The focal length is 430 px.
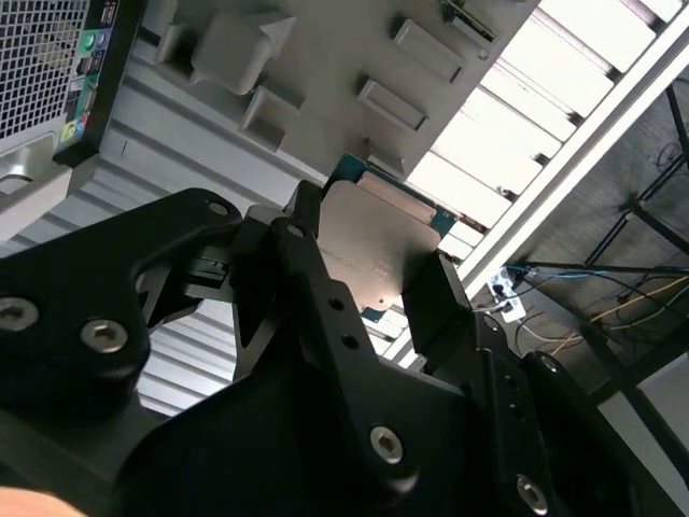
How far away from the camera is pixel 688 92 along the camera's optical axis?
1.087 m

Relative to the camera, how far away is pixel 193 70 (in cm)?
29.1

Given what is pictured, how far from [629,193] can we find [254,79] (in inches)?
53.77

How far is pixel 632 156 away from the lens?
1180mm

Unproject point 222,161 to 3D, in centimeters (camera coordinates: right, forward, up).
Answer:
(-10.4, 36.8, 8.2)

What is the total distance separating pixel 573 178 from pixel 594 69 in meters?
0.088

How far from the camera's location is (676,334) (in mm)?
1478

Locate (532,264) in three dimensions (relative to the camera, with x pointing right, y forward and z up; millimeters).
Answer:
(587, 1315, -25)

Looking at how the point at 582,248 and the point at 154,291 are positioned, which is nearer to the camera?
the point at 154,291

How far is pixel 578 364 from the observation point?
1.601 m

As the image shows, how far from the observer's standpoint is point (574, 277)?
4.180ft

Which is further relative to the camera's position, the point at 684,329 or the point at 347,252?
the point at 684,329

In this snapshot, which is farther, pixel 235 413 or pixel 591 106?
pixel 591 106

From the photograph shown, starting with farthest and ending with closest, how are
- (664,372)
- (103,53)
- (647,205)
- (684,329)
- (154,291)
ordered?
(684,329), (647,205), (664,372), (103,53), (154,291)

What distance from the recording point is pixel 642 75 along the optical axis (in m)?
0.326

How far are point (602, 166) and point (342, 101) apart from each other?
44.85 inches

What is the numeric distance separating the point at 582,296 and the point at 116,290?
1.595 m

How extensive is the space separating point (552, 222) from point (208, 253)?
4.479 feet

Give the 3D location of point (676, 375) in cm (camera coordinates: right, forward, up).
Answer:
(91.3, 115.2, -32.6)

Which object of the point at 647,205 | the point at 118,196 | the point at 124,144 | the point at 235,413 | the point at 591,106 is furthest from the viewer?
the point at 647,205

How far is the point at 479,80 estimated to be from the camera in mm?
324

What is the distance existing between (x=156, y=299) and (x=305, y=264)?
36 millimetres

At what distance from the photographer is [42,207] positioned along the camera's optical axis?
0.297 meters
